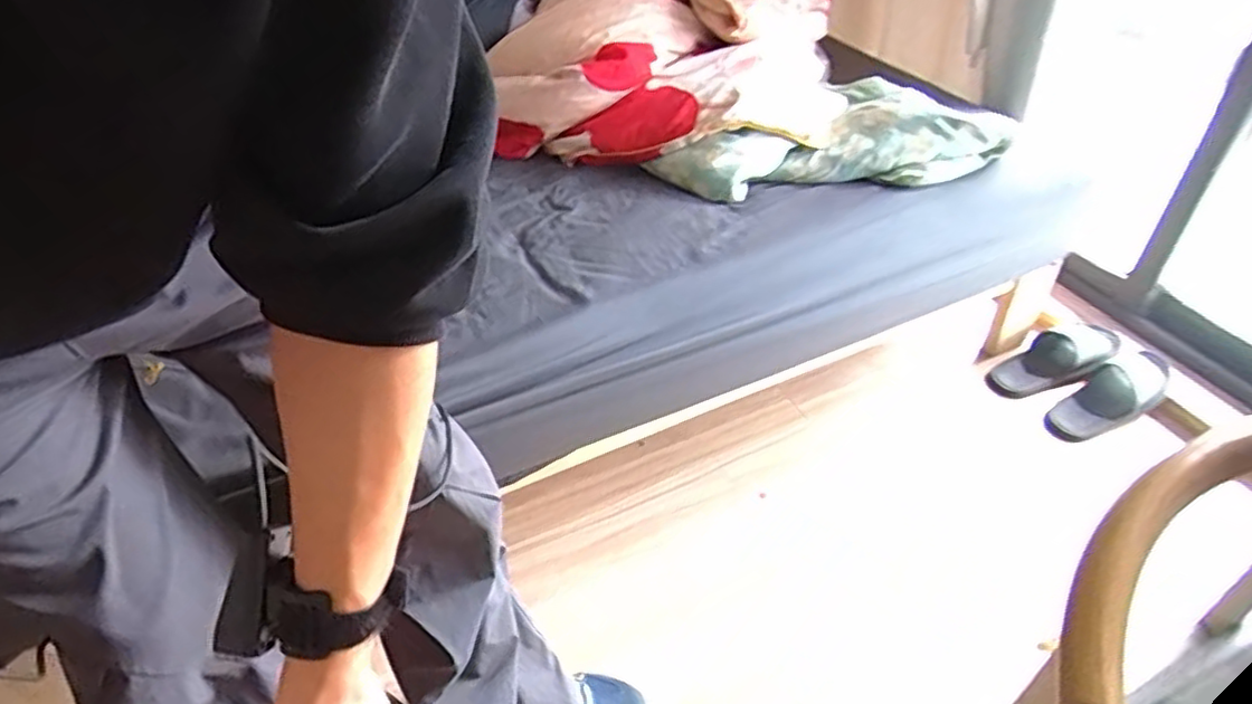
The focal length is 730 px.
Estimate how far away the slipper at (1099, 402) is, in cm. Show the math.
Edges: (1052, 434), (1166, 362)
True size across the view: about 24.7 cm
Size in the image = sqrt((1166 - 1052)^2 + (434 - 362)^2) = 135 px
Depth = focal length * true size / size in the image = 730 * 24.7 / 135 = 133.6 cm
